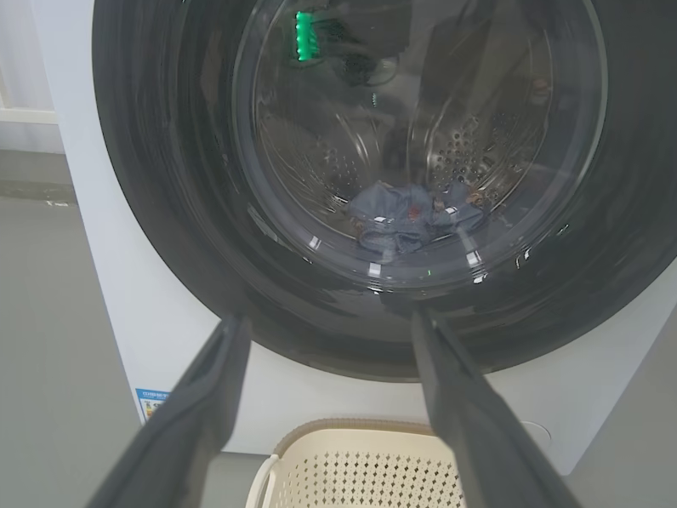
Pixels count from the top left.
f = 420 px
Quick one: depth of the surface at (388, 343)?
Roughly 0.408 meters.

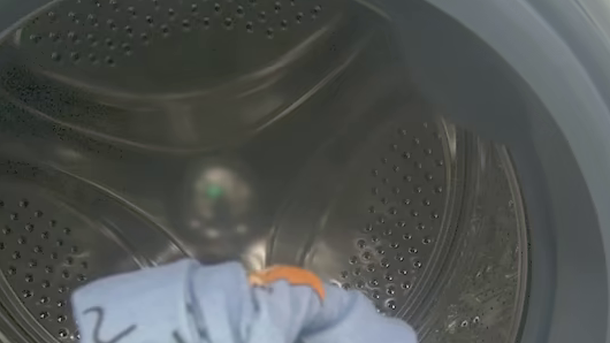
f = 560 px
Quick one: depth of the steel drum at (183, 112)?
Roughly 0.520 meters.

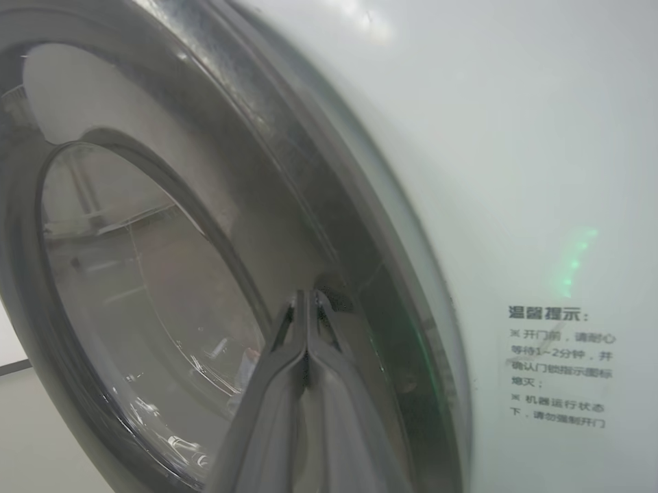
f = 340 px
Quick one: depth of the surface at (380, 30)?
Roughly 0.118 meters.

